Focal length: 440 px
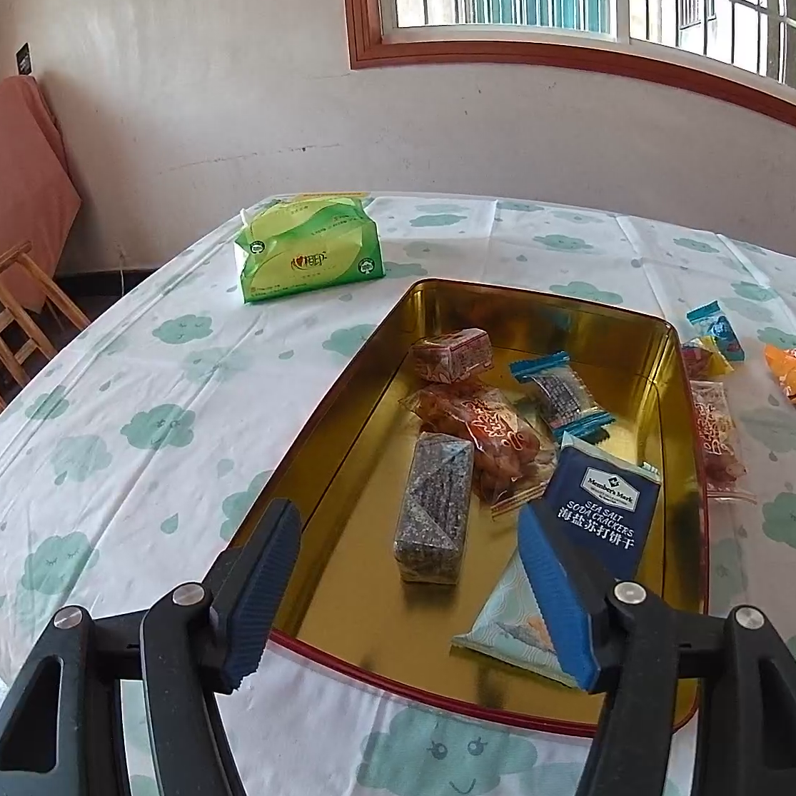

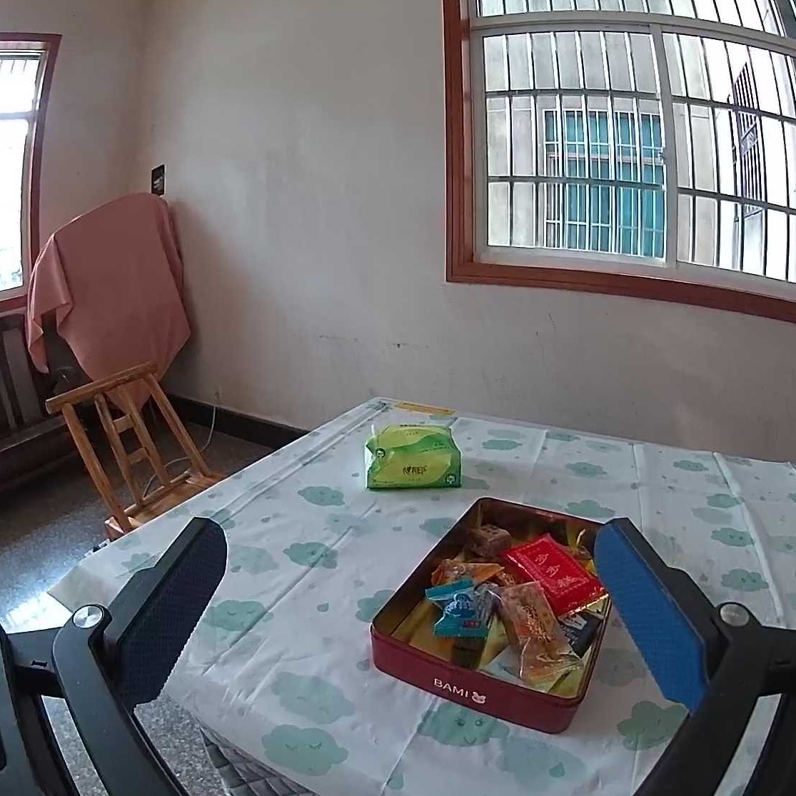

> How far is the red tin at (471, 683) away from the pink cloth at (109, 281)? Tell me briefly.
Around 226.8 centimeters.
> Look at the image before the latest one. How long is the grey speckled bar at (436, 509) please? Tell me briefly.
Approximately 6.7 centimeters.
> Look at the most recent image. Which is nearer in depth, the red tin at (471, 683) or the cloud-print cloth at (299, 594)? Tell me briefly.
Should be the red tin.
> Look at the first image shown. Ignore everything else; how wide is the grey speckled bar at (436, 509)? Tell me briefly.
I'd estimate 2.7 centimeters.
